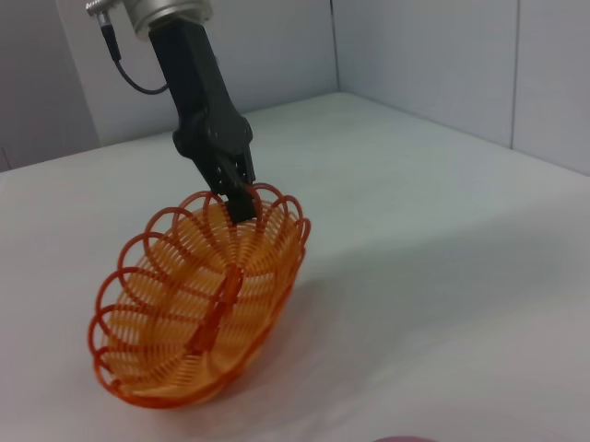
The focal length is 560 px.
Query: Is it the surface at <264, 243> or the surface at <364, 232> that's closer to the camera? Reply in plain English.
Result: The closer one is the surface at <264, 243>.
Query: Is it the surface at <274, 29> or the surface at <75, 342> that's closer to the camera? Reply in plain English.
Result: The closer one is the surface at <75, 342>.
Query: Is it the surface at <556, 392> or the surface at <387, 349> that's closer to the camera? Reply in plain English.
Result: The closer one is the surface at <556, 392>.
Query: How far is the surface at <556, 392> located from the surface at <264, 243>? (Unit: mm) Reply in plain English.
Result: approx 200 mm
